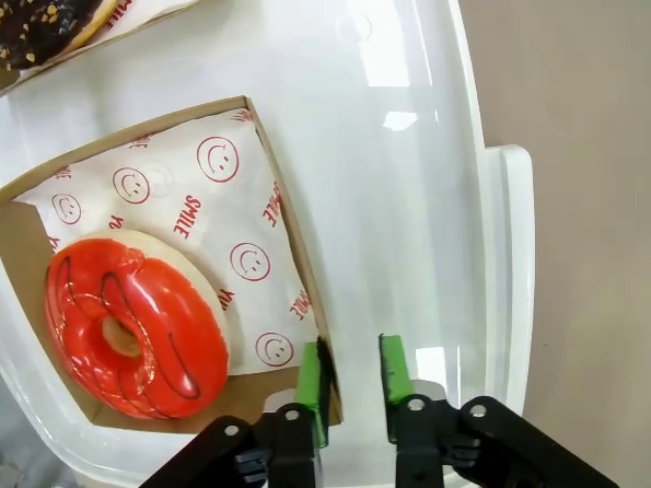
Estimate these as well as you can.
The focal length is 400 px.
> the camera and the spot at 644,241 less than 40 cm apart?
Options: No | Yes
Yes
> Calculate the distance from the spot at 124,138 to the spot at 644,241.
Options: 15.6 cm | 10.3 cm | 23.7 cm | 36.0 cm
23.7 cm
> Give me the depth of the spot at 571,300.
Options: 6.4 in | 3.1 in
6.4 in
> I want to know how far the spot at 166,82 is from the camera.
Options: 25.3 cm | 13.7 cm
13.7 cm
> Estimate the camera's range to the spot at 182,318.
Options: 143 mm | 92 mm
143 mm
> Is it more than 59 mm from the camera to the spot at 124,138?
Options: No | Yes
Yes
